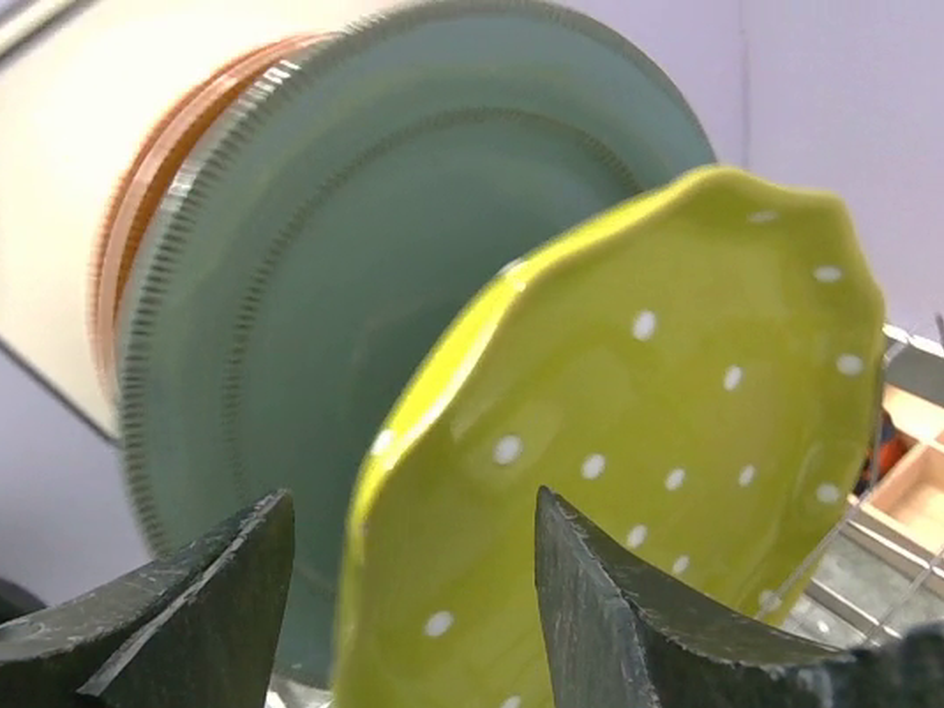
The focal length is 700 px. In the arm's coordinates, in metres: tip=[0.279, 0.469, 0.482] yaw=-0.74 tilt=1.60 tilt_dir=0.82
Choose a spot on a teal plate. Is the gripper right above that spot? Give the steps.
Teal plate: pixel (396, 163)
Going straight down, the gripper lands at: (410, 506)
Offset right in the picture ≈ 0.007 m, ignoring height (the point only appears left of the landing spot because of the viewpoint)
Offset up in the picture ≈ 0.086 m
Picture right, in the arm's axes = (cos(yaw), sin(yaw)) = (cos(-0.74), sin(-0.74)) = (0.738, -0.674)
Picture up, in the arm's axes = (-sin(yaw), cos(yaw)) = (0.674, 0.738)
Move = offset right · picture right + offset up · picture up = 0.007 · (0.738, -0.674) + 0.086 · (0.674, 0.738) = (0.063, 0.059) m
Goal = tip + move = (0.279, 0.469) + (0.063, 0.059) = (0.342, 0.528) m
Length of the move = √(0.063² + 0.059²) = 0.086 m
Lined up (within 0.02 m)? 0.086 ≥ 0.02, so no
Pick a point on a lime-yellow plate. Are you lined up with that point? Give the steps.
Lime-yellow plate: pixel (671, 366)
Going straight down, the gripper lands at: (410, 506)
Offset right in the picture ≈ 0.062 m
Offset up in the picture ≈ 0.047 m
Picture right, in the arm's axes = (cos(yaw), sin(yaw)) = (cos(-0.74), sin(-0.74)) = (0.738, -0.674)
Picture up, in the arm's axes = (-sin(yaw), cos(yaw)) = (0.674, 0.738)
Move = offset right · picture right + offset up · picture up = 0.062 · (0.738, -0.674) + 0.047 · (0.674, 0.738) = (0.077, -0.007) m
Goal = tip + move = (0.279, 0.469) + (0.077, -0.007) = (0.356, 0.462) m
Length of the move = √(0.077² + (-0.007)²) = 0.077 m
Lined up (within 0.02 m)? 0.077 ≥ 0.02, so no
